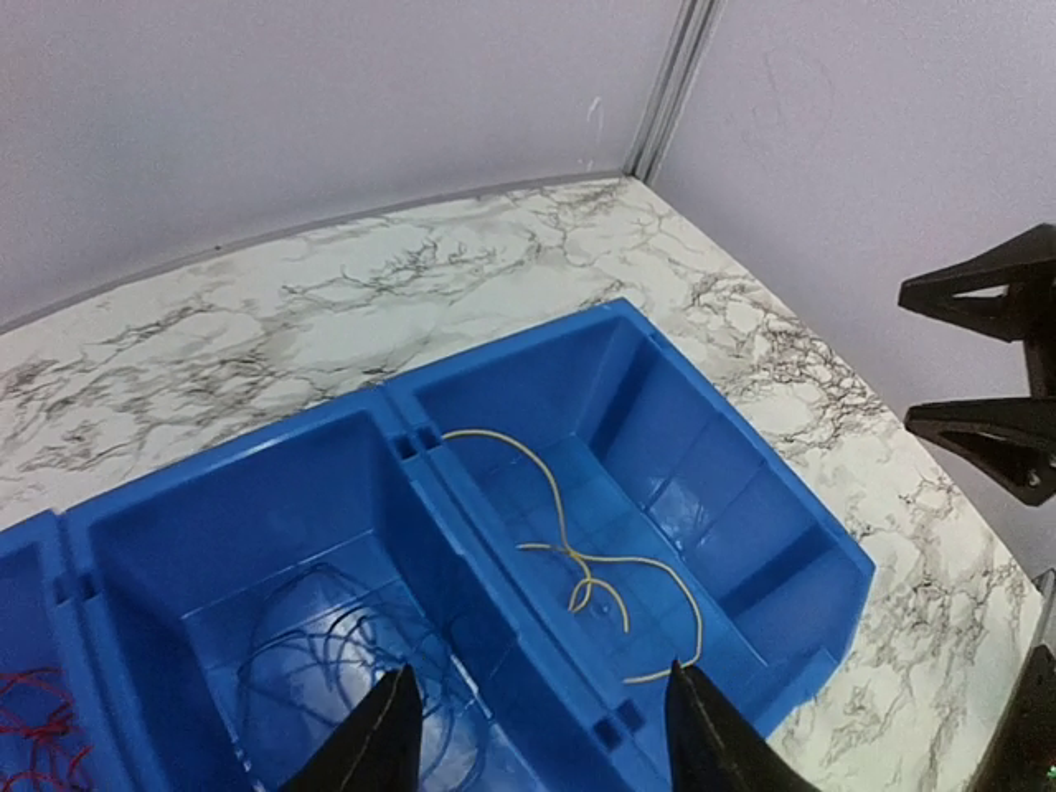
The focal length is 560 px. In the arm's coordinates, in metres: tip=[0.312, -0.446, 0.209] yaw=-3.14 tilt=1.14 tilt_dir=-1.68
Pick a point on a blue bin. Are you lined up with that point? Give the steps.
Blue bin: at (669, 479)
Going straight down, the gripper lands at: (455, 758)
Error right in the picture ≈ 0.113 m
Error up in the picture ≈ 0.155 m
Picture right, in the arm's axes = (cos(yaw), sin(yaw)) = (cos(-3.14), sin(-3.14)) = (-1.000, -0.002)
Picture up, in the arm's axes = (-sin(yaw), cos(yaw)) = (0.002, -1.000)
Move = error right × picture right + error up × picture up = 0.113 × (-1.000, -0.002) + 0.155 × (0.002, -1.000) = (-0.113, -0.155) m
Goal = tip + move = (0.312, -0.446) + (-0.113, -0.155) = (0.199, -0.601) m
Distance to move = √((-0.113)² + (-0.155)²) = 0.192 m
Lined up (within 0.02 m)? 0.192 ≥ 0.02, so no
